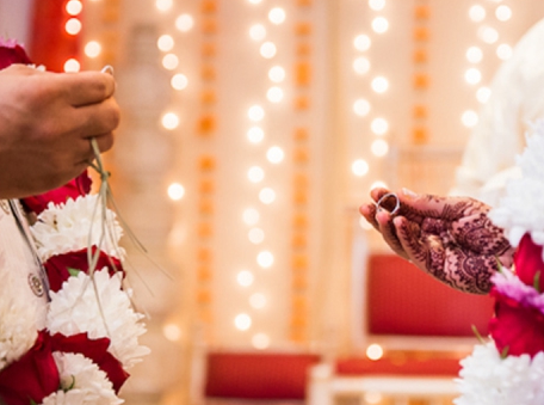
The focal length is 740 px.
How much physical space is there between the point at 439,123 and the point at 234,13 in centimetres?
132

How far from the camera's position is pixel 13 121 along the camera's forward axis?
1.96 ft

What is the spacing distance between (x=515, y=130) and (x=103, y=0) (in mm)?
3002

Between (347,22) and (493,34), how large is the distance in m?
0.80

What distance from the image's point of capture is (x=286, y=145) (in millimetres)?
4175

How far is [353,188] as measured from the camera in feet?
13.5

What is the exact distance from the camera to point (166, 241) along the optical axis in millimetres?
3470

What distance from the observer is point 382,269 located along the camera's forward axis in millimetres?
3304

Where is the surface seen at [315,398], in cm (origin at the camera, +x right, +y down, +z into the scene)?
(16, 73, 275)

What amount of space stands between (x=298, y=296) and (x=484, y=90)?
5.03 ft

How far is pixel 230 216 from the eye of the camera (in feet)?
13.7

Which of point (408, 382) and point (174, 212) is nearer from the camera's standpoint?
point (408, 382)

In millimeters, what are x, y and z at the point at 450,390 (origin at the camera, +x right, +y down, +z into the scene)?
(651, 683, 2696)

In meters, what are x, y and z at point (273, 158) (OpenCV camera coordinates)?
(0.01, -0.25, 4.17)

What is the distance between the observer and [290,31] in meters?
4.20

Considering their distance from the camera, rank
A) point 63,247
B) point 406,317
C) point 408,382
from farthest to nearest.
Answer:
point 406,317 → point 408,382 → point 63,247

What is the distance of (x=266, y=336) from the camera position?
13.5ft

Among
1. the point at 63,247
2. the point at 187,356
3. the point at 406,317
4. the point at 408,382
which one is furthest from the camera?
the point at 187,356

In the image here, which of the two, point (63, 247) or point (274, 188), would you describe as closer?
point (63, 247)

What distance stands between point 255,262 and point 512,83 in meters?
2.69

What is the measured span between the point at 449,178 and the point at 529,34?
95.0 inches

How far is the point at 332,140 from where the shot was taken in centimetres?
417

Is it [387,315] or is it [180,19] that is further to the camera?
[180,19]
